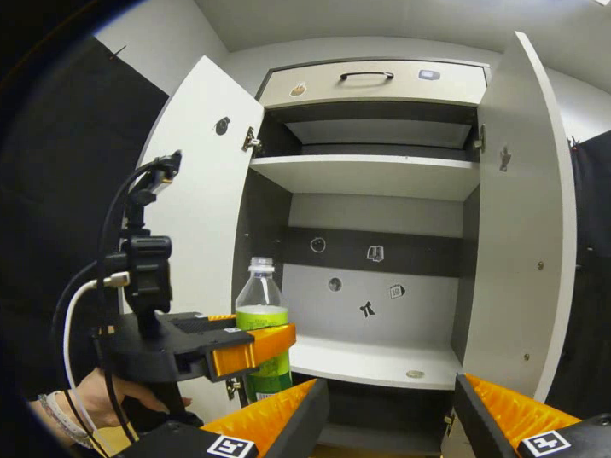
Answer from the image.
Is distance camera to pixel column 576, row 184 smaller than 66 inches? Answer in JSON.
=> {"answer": true}
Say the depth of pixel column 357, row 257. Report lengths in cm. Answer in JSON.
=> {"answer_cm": 69}
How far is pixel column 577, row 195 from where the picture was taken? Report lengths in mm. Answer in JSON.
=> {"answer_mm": 742}
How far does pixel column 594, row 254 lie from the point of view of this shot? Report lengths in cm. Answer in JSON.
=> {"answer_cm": 59}
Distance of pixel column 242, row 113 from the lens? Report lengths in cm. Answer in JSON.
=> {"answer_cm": 52}
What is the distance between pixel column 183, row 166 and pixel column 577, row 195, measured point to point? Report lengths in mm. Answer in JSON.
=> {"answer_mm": 1407}
